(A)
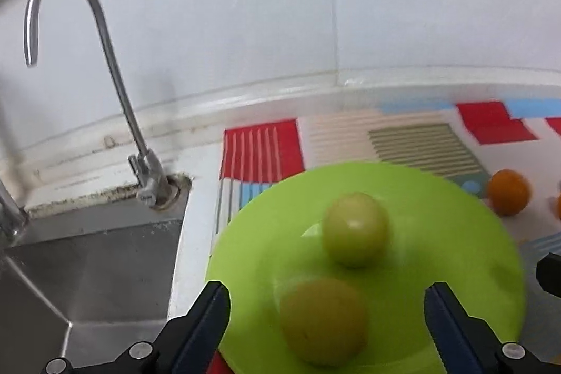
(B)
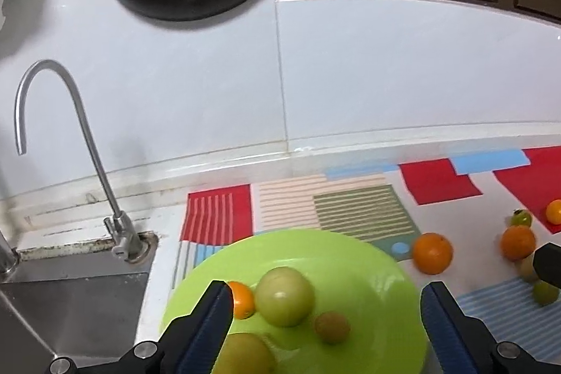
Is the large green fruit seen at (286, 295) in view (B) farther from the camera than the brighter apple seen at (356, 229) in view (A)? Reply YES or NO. YES
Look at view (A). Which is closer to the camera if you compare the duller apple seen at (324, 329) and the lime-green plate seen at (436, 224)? the duller apple
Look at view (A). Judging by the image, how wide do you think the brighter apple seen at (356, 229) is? 4.4 cm
